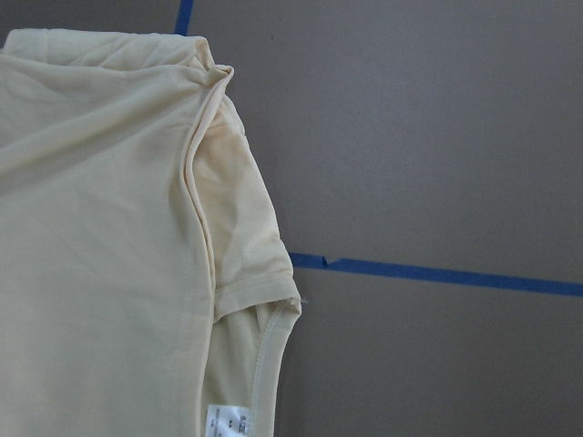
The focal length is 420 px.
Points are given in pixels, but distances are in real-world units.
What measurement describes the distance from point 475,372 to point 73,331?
0.260m

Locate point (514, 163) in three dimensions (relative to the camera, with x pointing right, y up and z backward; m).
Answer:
(0.179, 0.043, -0.339)

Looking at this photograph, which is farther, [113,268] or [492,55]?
[492,55]

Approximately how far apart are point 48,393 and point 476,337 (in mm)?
273

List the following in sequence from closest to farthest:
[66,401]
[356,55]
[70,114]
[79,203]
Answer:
[66,401]
[79,203]
[70,114]
[356,55]

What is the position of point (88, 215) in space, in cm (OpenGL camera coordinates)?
(-13.2, 0.1, -27.2)

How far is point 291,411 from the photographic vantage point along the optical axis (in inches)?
10.40

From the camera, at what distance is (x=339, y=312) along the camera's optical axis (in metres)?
0.287

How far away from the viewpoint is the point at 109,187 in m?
0.280

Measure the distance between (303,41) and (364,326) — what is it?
9.25 inches

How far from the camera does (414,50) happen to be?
14.30 inches

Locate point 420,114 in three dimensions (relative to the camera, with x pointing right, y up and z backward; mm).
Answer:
(104, 84, -344)

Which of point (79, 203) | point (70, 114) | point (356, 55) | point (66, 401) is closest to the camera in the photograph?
point (66, 401)

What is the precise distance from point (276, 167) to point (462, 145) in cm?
15.2

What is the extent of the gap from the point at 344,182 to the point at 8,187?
0.227 metres

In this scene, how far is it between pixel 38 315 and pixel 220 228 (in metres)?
0.120

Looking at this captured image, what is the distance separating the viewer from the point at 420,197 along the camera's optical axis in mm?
320

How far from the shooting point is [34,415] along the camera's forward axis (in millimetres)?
236

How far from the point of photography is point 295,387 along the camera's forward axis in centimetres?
26.9

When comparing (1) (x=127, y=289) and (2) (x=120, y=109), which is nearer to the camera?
(1) (x=127, y=289)

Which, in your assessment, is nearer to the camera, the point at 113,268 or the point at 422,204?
the point at 113,268

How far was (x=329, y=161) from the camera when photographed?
322 mm

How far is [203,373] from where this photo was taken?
25.4cm
